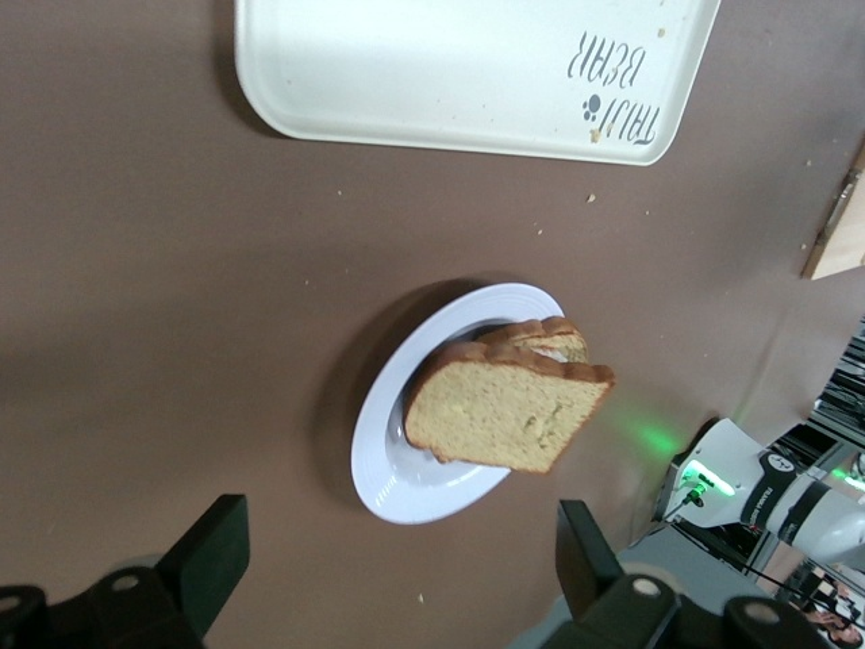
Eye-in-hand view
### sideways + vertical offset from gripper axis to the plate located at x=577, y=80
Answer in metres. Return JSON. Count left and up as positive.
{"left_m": -0.112, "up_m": 0.223}

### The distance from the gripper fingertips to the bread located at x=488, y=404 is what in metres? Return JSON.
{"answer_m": 0.229}

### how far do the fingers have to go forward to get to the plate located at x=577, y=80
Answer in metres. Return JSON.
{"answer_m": 0.232}

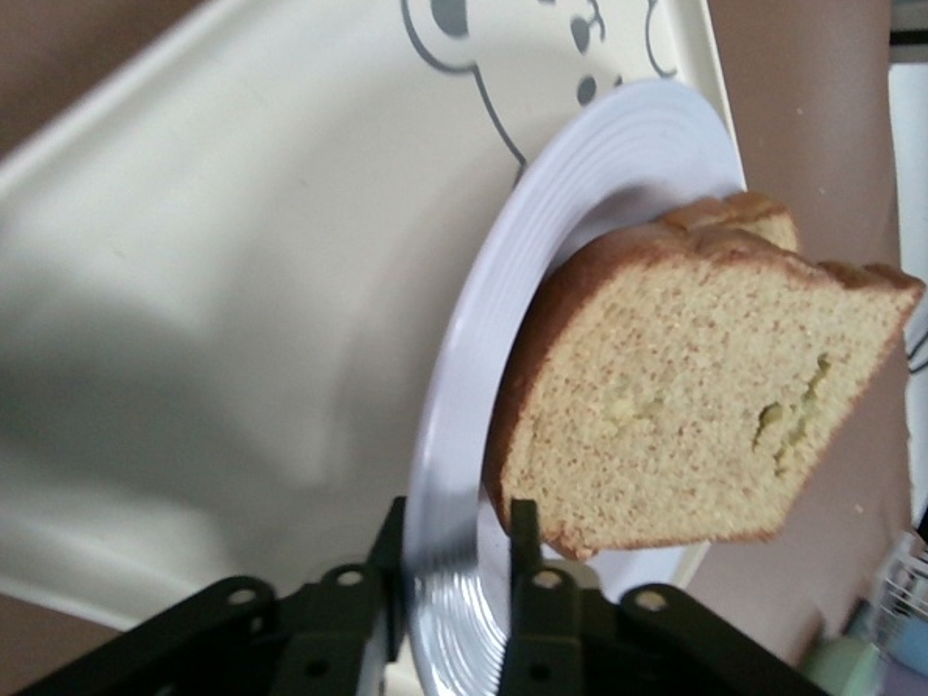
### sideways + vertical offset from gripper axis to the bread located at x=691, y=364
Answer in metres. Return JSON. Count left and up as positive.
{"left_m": -0.066, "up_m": 0.050}

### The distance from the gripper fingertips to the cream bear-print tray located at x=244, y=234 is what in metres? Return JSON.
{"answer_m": 0.101}

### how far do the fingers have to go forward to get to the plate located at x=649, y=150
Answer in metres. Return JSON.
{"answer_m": 0.021}

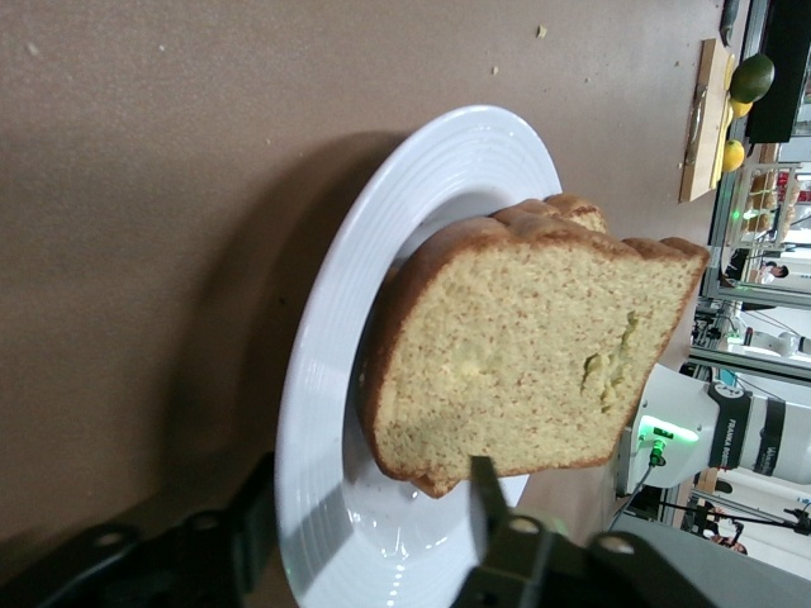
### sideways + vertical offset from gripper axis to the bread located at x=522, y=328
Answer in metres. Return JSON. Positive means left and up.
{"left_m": -0.052, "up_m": 0.053}

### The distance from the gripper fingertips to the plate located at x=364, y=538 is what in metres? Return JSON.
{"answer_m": 0.031}

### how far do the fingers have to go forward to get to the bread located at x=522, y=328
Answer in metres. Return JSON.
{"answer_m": 0.023}

